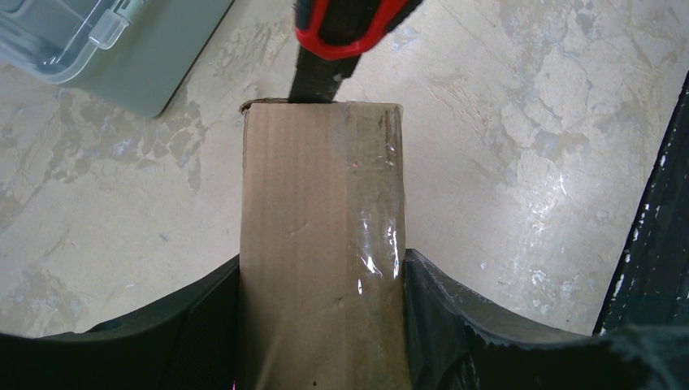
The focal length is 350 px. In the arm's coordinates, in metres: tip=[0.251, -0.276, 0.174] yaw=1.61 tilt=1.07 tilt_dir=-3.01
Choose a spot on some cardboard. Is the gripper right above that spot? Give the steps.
Cardboard: at (322, 244)
Spot straight below the gripper: (331, 255)
Error right in the picture ≈ 0.002 m
Error up in the picture ≈ 0.002 m
Picture right, in the arm's axes = (cos(yaw), sin(yaw)) = (cos(1.61), sin(1.61)) = (-0.039, 0.999)
Picture up, in the arm's axes = (-sin(yaw), cos(yaw)) = (-0.999, -0.039)
Move = error right * picture right + error up * picture up = 0.002 * (-0.039, 0.999) + 0.002 * (-0.999, -0.039) = (-0.002, 0.002) m
Goal = tip + move = (0.251, -0.276) + (-0.002, 0.002) = (0.249, -0.274) m
Distance to move = sqrt((-0.002)^2 + 0.002^2) = 0.003 m
Lined up (within 0.02 m)? 0.003 < 0.02, so yes
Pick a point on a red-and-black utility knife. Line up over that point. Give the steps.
Red-and-black utility knife: at (343, 26)
Spot straight below the gripper: (331, 255)
Error right in the picture ≈ 0.015 m
Error up in the picture ≈ 0.058 m
Picture right, in the arm's axes = (cos(yaw), sin(yaw)) = (cos(1.61), sin(1.61)) = (-0.039, 0.999)
Picture up, in the arm's axes = (-sin(yaw), cos(yaw)) = (-0.999, -0.039)
Move = error right * picture right + error up * picture up = 0.015 * (-0.039, 0.999) + 0.058 * (-0.999, -0.039) = (-0.059, 0.013) m
Goal = tip + move = (0.251, -0.276) + (-0.059, 0.013) = (0.192, -0.263) m
Distance to move = sqrt((-0.059)^2 + 0.013^2) = 0.060 m
Already lined up (within 0.02 m)? 0.060 >= 0.02, so no
